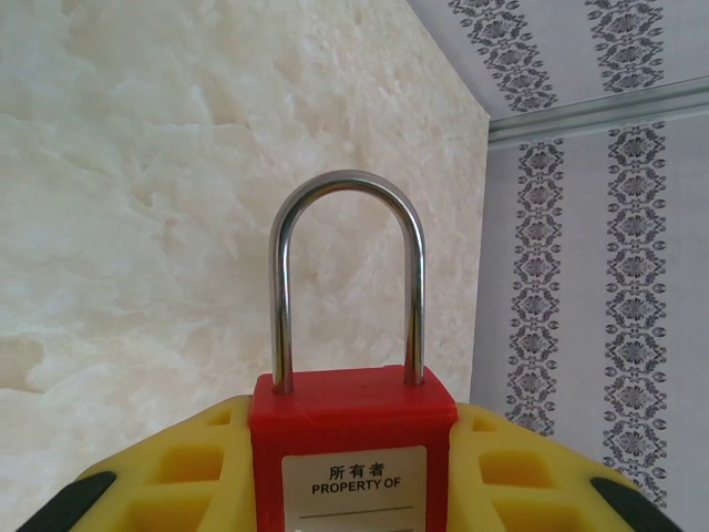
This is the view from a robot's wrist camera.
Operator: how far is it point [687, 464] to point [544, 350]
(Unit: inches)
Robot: 8.3 inches.
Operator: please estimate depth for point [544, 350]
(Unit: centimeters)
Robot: 65.9 centimeters.
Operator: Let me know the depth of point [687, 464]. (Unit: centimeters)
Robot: 53.7 centimeters.
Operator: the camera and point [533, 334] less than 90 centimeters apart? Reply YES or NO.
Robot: YES.
